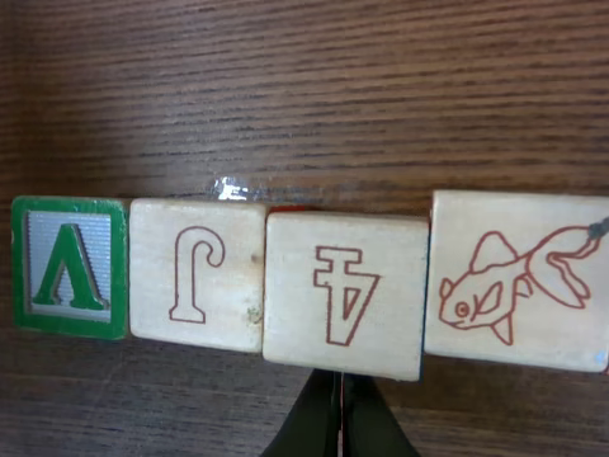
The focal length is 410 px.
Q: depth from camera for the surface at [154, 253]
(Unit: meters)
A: 0.086 m
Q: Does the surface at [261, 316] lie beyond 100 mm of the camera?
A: No
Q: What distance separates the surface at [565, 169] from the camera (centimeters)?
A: 8.8 cm
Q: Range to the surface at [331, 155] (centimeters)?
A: 10.4 cm
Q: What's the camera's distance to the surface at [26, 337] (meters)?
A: 0.136 m
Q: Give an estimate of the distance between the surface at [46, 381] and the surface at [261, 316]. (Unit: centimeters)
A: 9.6 cm
